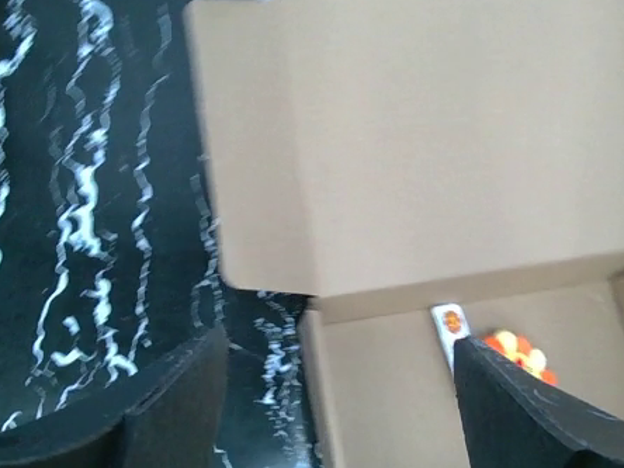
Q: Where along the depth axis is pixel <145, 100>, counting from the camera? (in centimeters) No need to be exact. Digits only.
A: 41
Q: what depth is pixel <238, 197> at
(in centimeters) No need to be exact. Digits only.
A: 31
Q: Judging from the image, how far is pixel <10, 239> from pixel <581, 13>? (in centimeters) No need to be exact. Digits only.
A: 40
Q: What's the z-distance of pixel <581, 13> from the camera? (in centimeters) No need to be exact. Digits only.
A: 36
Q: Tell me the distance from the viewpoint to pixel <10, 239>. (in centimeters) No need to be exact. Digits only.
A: 37
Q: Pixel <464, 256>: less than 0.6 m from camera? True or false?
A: True
